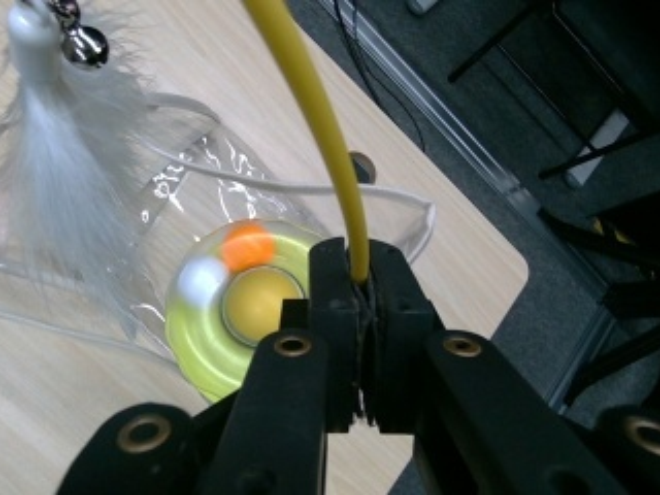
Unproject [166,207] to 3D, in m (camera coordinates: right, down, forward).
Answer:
(-0.163, -0.040, 0.439)

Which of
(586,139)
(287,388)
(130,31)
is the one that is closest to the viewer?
(287,388)

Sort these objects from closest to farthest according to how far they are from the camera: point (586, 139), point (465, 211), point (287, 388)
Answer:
point (287, 388), point (465, 211), point (586, 139)

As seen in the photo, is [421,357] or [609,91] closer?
[421,357]

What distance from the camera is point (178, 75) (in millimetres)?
467

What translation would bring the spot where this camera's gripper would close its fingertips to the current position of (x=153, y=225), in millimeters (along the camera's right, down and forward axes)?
(-177, -28, 319)

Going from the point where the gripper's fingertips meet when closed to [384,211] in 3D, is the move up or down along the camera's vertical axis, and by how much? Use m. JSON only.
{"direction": "up", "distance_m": 0.048}

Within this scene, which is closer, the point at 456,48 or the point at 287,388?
the point at 287,388

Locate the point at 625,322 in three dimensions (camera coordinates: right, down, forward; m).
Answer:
(0.923, 0.235, 1.428)

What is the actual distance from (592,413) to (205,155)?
1412 mm

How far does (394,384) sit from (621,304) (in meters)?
1.590

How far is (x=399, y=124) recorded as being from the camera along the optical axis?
130.6cm

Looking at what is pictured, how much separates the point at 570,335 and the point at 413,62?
950mm

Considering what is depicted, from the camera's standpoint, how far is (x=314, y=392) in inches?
2.45

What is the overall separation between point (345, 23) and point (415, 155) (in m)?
0.924

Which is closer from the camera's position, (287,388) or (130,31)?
(287,388)

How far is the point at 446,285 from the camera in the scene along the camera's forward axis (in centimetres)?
53.0

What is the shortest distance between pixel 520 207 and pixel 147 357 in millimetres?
1266

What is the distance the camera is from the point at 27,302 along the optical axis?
38.6 cm

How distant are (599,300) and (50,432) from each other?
1518 mm

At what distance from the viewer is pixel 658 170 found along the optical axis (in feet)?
5.379

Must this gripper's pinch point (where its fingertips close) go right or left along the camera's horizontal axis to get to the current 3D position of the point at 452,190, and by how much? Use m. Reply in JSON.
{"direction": "right", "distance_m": 0.146}

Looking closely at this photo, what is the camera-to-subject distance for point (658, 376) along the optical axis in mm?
1352

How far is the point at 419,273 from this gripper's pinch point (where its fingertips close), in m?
0.421

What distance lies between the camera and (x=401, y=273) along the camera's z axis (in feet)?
0.311

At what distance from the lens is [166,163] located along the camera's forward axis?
0.445 m

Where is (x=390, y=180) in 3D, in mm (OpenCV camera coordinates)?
(71, -79, 533)
